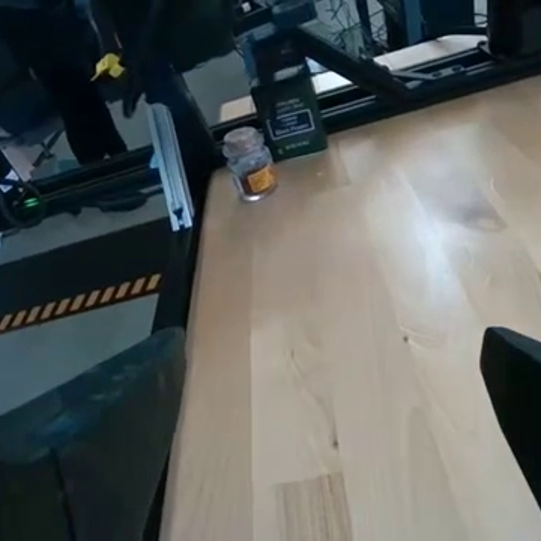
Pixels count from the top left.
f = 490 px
With the gripper opened to 1.7 cm, will the jar seen at (248, 155) fit between the fingers? True or false?

false

I need the length of the jar seen at (248, 155). [cm] Use a full sentence.

The estimated length of the jar seen at (248, 155) is 6.3 cm.

